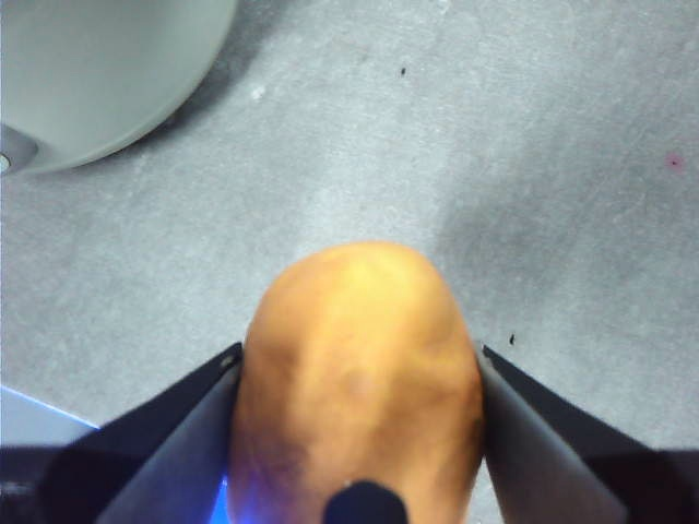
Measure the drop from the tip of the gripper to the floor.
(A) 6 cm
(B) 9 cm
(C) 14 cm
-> C
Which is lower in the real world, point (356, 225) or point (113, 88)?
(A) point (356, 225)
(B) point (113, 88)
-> A
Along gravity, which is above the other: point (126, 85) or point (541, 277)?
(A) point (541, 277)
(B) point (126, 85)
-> B
